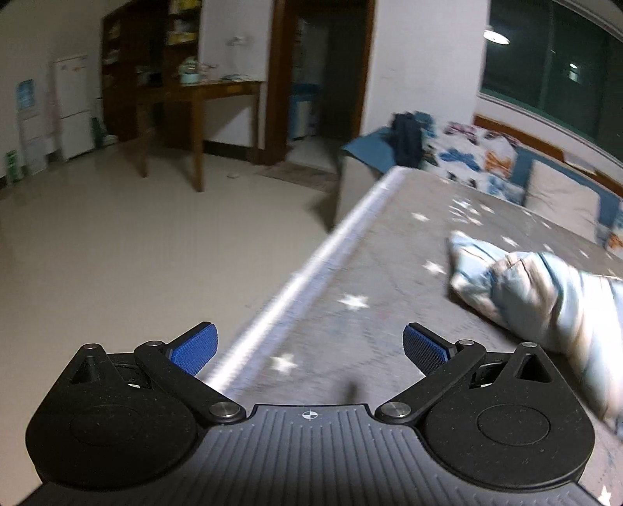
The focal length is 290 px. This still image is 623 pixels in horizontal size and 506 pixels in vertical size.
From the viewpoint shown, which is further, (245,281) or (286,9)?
(286,9)

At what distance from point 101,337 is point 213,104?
2.35 metres

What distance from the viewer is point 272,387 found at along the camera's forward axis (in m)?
0.18

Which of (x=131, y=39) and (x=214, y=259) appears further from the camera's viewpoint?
(x=131, y=39)

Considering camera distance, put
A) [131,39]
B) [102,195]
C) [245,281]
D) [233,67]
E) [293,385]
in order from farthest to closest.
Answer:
[131,39], [233,67], [102,195], [245,281], [293,385]

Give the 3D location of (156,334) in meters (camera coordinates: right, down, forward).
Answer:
(-0.590, 0.301, 0.987)

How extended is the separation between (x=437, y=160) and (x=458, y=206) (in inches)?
49.62

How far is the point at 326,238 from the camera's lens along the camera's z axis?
1614 millimetres

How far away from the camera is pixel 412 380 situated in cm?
19.6

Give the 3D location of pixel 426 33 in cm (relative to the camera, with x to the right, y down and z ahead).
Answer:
(79.6, -151.9, 143.2)

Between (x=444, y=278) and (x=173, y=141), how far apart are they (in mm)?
3295

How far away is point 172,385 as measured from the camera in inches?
2.68

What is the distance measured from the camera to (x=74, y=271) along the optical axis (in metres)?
1.19

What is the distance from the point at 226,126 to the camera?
251.0cm

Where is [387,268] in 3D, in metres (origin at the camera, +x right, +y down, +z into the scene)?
(0.083, 0.013, 0.307)

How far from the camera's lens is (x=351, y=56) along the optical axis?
298.0 centimetres

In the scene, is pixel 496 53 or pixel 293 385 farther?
pixel 496 53

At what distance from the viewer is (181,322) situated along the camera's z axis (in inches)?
41.39

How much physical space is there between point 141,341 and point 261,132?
2.03 meters

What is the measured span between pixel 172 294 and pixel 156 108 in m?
3.30

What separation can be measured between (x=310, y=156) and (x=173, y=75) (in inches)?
71.40

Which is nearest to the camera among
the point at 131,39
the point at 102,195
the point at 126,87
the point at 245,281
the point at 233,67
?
the point at 245,281

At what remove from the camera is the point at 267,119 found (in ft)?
7.48
